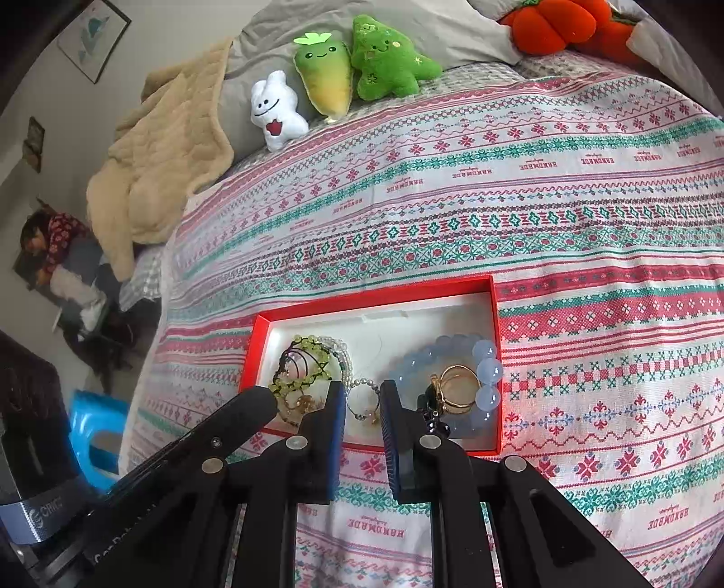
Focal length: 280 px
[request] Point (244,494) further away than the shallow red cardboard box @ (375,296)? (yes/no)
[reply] no
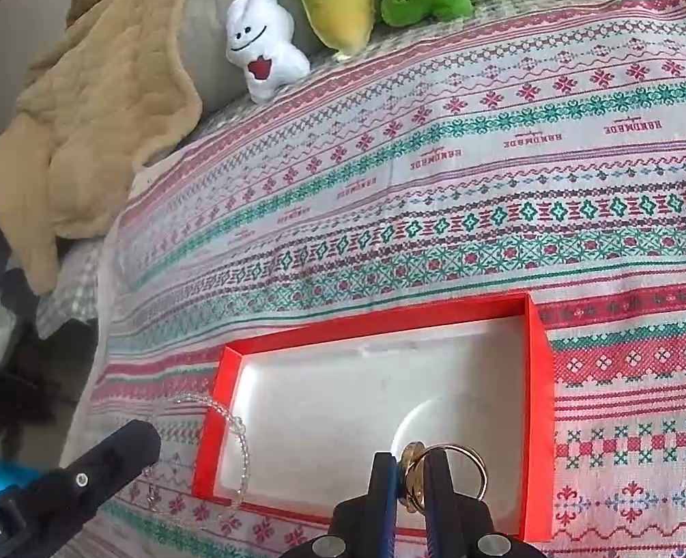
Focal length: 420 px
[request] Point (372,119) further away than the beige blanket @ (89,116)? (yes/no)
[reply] no
